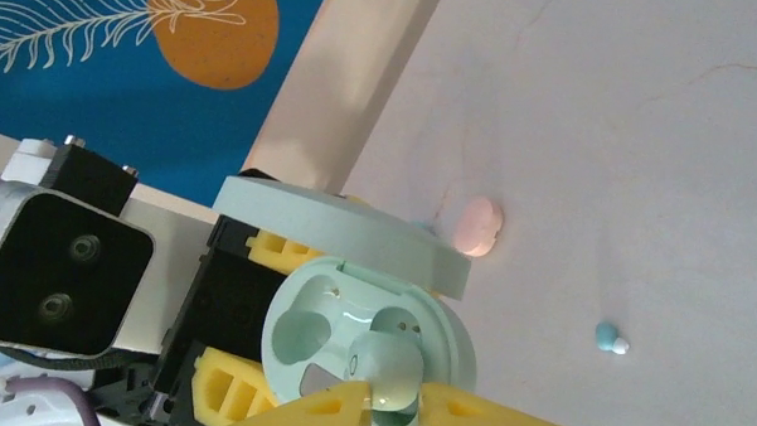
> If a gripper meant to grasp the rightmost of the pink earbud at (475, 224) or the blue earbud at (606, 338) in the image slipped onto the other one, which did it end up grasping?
the pink earbud
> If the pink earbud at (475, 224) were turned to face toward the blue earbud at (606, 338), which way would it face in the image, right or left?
right
